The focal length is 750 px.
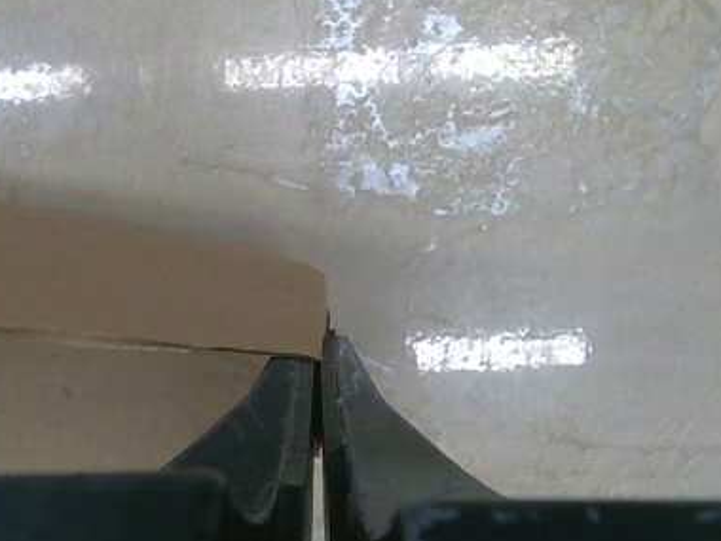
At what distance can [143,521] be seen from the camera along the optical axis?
0.032 m

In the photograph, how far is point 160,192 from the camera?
25.7 cm

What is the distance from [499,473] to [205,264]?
0.175 metres

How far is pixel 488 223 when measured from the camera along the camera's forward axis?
26.6 cm

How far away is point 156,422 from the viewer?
6.92 inches

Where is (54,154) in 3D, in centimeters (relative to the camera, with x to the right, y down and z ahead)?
(-10.6, -4.0, 25.2)

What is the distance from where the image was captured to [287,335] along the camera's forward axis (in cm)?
13.2

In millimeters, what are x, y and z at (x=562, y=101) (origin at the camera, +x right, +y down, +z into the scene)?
(70, -58, 261)

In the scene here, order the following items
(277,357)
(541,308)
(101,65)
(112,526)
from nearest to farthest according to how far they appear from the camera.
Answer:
(112,526), (277,357), (101,65), (541,308)

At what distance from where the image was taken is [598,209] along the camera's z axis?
26.8cm

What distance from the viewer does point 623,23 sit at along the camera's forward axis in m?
0.258

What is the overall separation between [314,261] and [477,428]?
86 mm

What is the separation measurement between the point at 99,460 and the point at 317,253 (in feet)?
0.364

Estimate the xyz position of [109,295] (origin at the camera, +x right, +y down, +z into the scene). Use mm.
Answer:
(-47, 5, 138)

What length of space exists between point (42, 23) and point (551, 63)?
17.4cm

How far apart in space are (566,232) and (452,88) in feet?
0.213

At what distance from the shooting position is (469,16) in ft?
0.834

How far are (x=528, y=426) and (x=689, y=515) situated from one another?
0.254 meters

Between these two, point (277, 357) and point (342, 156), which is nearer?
point (277, 357)

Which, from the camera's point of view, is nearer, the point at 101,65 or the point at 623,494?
the point at 623,494

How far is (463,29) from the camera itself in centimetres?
25.5

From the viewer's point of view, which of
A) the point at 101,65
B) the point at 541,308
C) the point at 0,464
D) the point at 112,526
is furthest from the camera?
the point at 541,308

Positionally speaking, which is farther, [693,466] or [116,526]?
[693,466]
